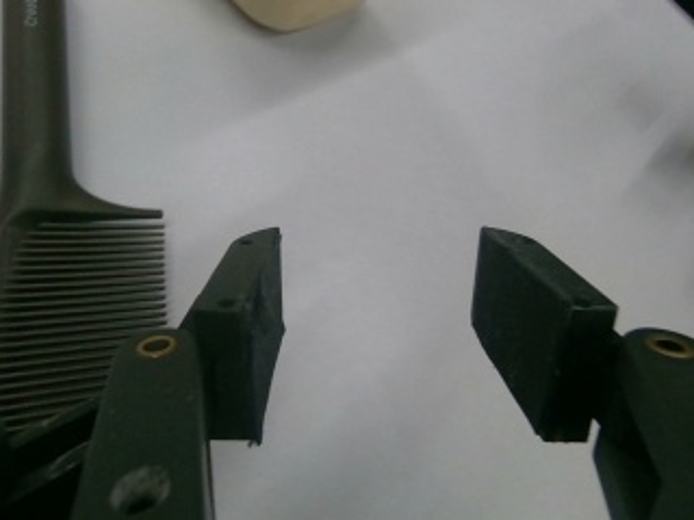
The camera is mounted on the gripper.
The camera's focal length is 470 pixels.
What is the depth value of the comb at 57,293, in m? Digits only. 0.131
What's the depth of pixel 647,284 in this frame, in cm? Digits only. 24.7
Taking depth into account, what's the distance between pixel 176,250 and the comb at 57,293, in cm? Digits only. 3.7
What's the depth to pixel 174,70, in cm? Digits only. 18.1
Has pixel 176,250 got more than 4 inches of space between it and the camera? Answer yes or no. Yes.
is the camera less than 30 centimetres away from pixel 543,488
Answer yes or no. Yes.
